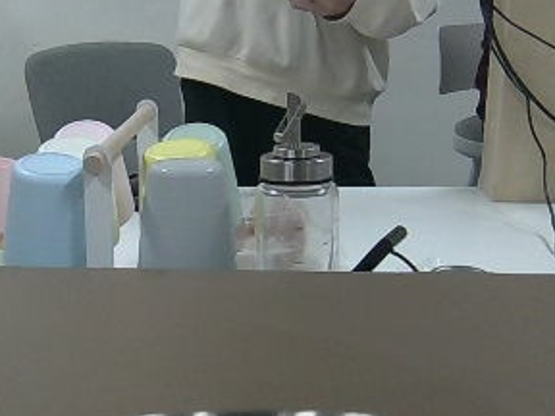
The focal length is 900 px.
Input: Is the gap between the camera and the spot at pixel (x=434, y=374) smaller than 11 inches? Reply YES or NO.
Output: NO
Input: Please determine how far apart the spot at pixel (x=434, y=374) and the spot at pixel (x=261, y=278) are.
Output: approx. 6.5 inches
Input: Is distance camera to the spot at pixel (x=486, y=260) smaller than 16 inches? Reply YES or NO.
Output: NO
